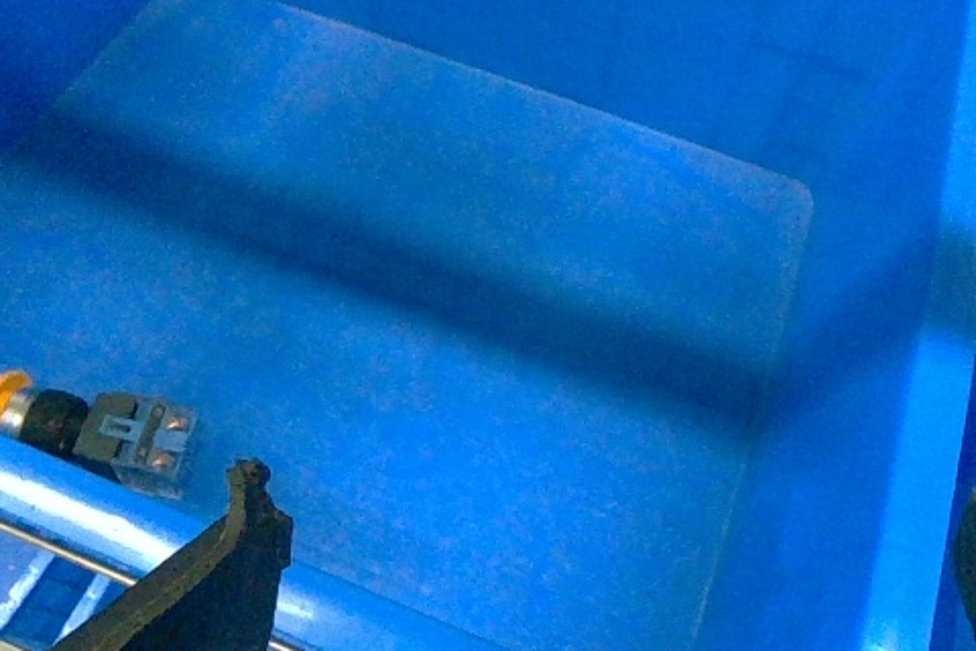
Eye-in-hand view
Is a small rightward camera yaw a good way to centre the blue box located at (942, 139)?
yes

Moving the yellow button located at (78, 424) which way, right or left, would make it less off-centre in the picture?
right

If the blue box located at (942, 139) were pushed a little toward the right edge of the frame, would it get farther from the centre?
yes

